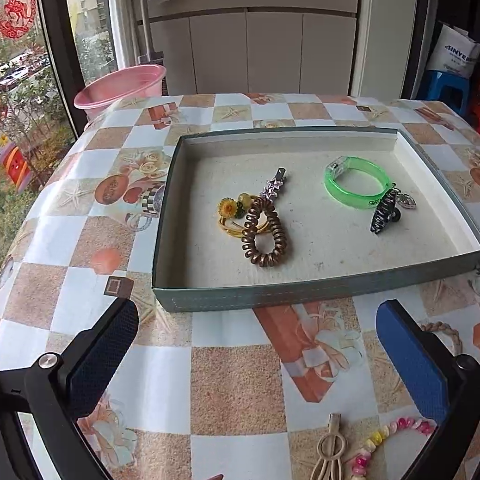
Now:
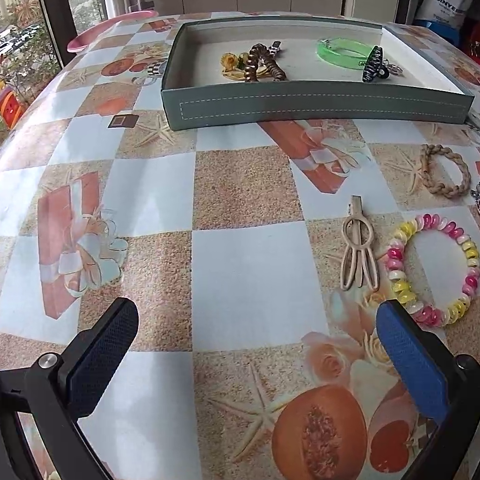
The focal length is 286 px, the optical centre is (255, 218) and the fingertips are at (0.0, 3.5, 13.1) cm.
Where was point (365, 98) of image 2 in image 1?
[368, 283]
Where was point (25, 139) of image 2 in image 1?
[24, 282]
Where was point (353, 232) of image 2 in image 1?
[327, 446]
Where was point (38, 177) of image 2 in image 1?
[43, 343]
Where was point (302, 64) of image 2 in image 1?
[307, 204]
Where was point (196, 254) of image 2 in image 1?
[194, 456]
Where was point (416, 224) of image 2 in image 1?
[388, 431]
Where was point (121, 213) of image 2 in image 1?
[127, 406]
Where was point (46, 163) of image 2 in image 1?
[49, 328]
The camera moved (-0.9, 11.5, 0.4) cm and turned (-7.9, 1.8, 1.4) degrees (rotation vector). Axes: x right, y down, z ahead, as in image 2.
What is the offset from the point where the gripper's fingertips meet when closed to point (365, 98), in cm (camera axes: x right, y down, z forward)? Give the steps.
Same point in image 1: (368, 283)
Lens distortion: too large to triangulate
Depth by eye ~ 20.3 cm
Right of the camera ~ 8.8 cm
Down from the camera ~ -9.6 cm
From the fingertips = (right, down, depth) - fingertips = (8.8, -9.6, 20.3) - (0.0, 3.5, 13.1) = (8.8, -13.1, 7.2) cm
Between the fingers? no
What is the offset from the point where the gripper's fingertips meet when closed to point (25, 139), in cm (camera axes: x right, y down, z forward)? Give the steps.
Same point in image 1: (24, 282)
Lens distortion: too large to triangulate
Depth by eye ~ 20.1 cm
Right of the camera ~ -22.2 cm
Down from the camera ~ -7.6 cm
From the fingertips = (right, down, depth) - fingertips = (-22.2, -7.6, 20.1) - (0.0, 3.5, 13.1) = (-22.2, -11.1, 7.0) cm
Between the fingers? no
